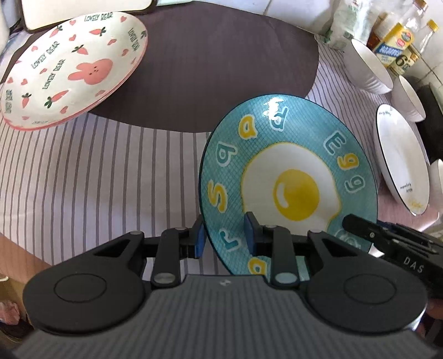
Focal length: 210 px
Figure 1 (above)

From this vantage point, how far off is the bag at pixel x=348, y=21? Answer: 27.9 centimeters
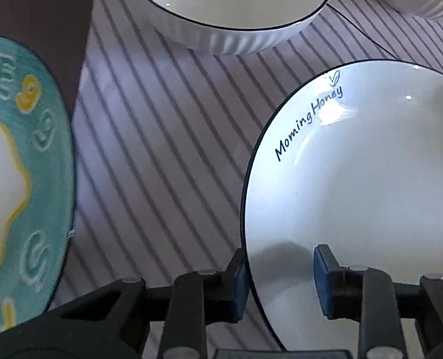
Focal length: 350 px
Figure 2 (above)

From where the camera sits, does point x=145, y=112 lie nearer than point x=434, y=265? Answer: no
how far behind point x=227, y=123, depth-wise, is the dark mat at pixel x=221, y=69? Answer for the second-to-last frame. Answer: 5.8 centimeters
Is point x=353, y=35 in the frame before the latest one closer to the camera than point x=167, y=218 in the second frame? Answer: no
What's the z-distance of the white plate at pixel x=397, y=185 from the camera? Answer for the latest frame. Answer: 17.6 centimeters
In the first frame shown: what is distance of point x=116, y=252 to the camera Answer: 7.7 centimeters
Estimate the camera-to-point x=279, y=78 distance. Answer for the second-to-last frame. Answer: 24.7 centimeters
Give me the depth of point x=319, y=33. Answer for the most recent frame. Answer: 24.0 centimeters
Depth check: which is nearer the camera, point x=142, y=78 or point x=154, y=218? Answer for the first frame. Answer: point x=154, y=218
